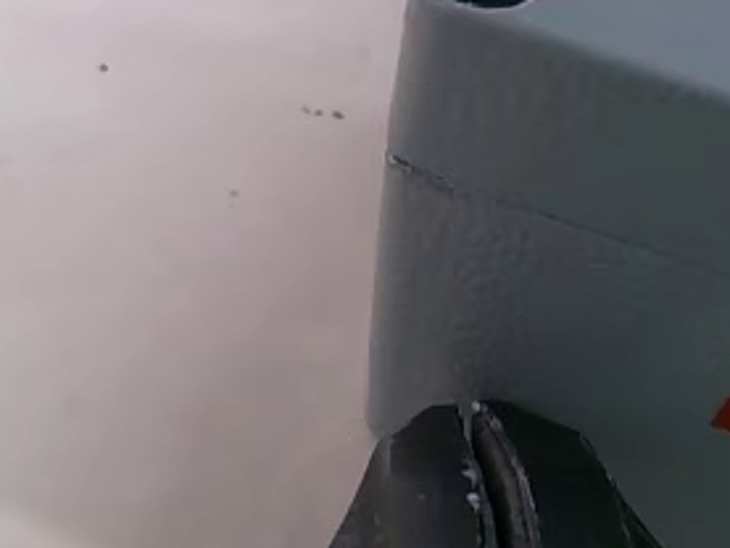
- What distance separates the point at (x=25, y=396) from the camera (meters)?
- 0.110 meters.
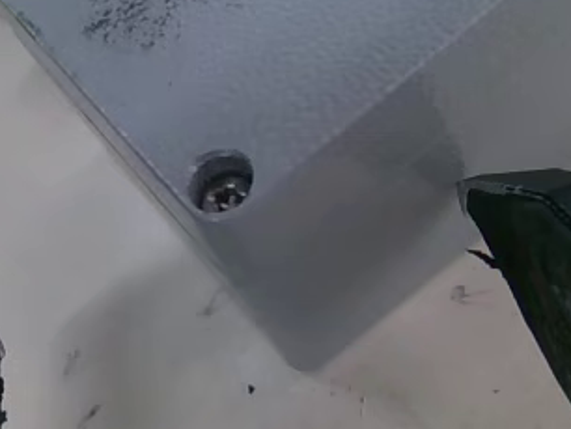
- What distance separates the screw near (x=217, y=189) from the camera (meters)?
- 0.079 meters.
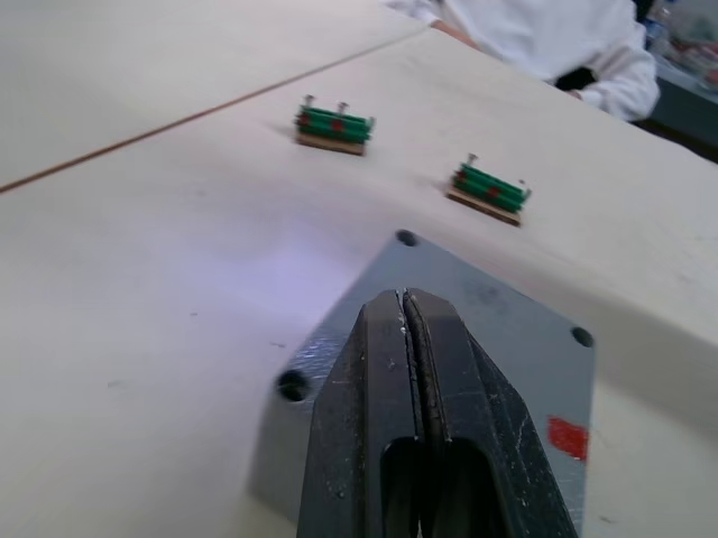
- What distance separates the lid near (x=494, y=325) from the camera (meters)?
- 0.134 meters.
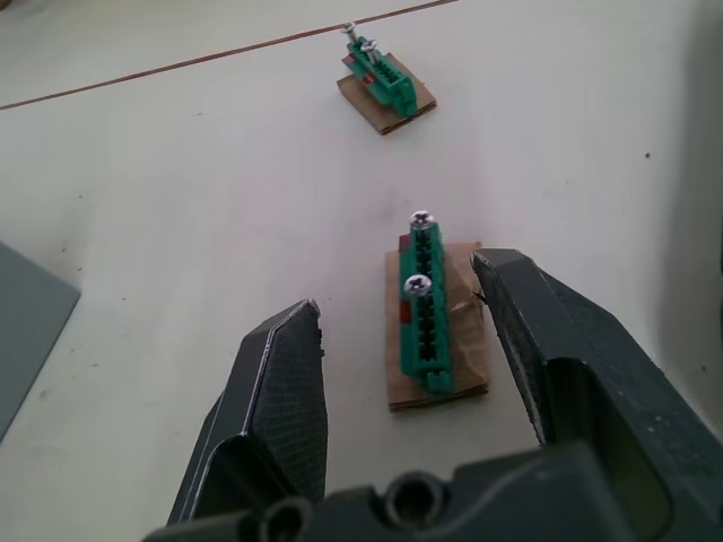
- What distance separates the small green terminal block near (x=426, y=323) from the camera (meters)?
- 0.101 meters.
